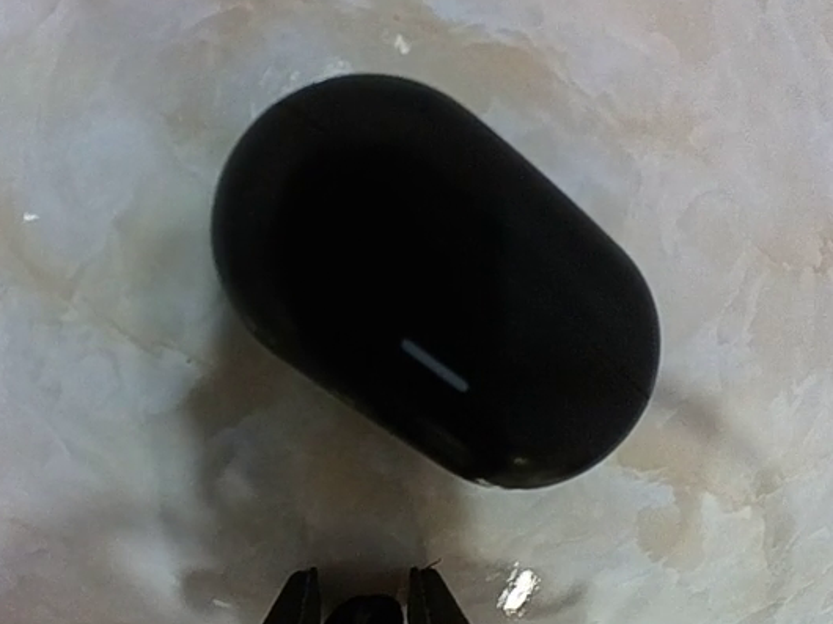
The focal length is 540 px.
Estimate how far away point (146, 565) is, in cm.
9.2
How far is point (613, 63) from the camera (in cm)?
7.5
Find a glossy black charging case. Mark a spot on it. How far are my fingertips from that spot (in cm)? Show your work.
Where the fingertips would meet: pixel (364, 593), depth ≈ 9.3 cm
Glossy black charging case: pixel (398, 255), depth ≈ 5.8 cm
Ahead = object depth - fingertip depth = 5.8 - 9.3 = -3.5 cm
Right of the fingertips ≈ 0.3 cm
Down from the fingertips ≈ -5.9 cm
Straight-line distance = √(ahead² + right² + down²) = √((-3.5)² + 0.3² + (-5.9)²) = 6.9 cm
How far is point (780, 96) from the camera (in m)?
0.077
